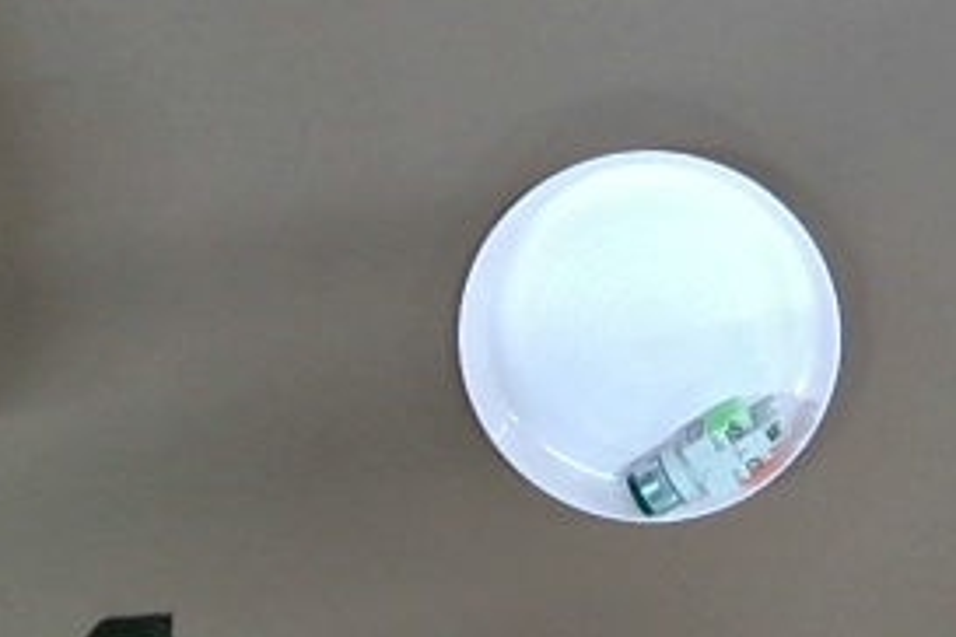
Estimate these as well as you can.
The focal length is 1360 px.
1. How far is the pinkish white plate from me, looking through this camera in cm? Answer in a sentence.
From the lens, the pinkish white plate is about 66.4 cm away.
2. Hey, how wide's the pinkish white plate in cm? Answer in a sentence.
The pinkish white plate has a width of 18.2 cm.
